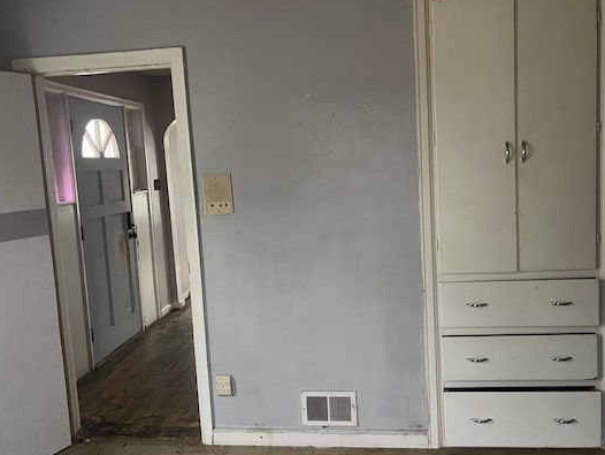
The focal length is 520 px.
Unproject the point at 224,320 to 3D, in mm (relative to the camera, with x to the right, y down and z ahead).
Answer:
(-409, 490, 2746)

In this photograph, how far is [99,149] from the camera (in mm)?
4218

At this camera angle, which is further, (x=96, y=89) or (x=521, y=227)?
(x=96, y=89)

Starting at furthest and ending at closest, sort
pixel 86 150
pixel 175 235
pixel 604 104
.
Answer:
1. pixel 175 235
2. pixel 86 150
3. pixel 604 104

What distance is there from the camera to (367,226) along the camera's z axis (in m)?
2.61

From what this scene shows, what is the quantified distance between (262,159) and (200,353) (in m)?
1.07

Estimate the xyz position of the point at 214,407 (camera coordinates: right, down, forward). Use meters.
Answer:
(-0.47, 0.96, 2.80)

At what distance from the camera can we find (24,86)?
2.61 m

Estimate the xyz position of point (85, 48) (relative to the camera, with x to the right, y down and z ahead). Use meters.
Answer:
(-1.10, -0.90, 2.66)

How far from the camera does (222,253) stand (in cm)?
271

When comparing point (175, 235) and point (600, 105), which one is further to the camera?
point (175, 235)

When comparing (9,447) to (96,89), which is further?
(96,89)

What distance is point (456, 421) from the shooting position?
2.56 meters

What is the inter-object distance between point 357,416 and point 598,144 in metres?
1.75

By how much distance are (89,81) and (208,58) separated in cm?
189

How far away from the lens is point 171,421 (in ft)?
10.1

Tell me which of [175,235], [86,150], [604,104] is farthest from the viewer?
[175,235]

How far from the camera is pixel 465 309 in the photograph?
2.53m

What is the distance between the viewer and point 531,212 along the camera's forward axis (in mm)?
2446

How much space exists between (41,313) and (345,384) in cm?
161

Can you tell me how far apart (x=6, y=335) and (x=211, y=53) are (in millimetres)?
1703

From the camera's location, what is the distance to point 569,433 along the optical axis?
2.50 metres

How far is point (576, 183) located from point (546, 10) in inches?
30.9
